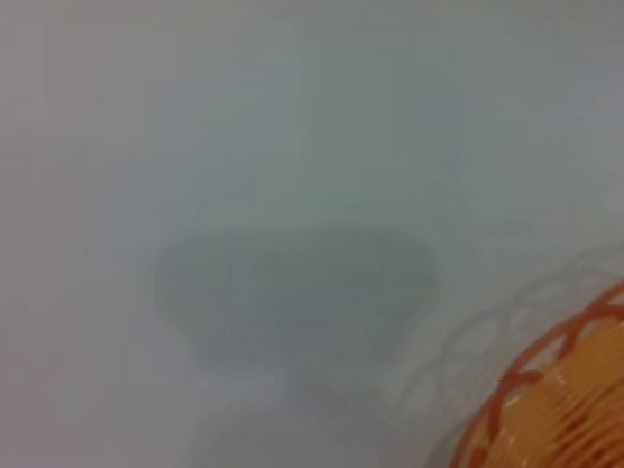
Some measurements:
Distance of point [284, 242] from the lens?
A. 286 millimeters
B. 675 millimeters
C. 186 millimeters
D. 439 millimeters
A. 286 millimeters
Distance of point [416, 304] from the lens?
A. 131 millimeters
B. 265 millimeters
B. 265 millimeters
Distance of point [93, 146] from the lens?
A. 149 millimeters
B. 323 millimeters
B. 323 millimeters
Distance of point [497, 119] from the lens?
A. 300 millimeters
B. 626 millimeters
A. 300 millimeters
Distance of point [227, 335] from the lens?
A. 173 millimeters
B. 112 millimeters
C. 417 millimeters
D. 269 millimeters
D. 269 millimeters
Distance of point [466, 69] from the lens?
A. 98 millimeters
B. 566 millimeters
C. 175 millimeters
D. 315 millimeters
D. 315 millimeters
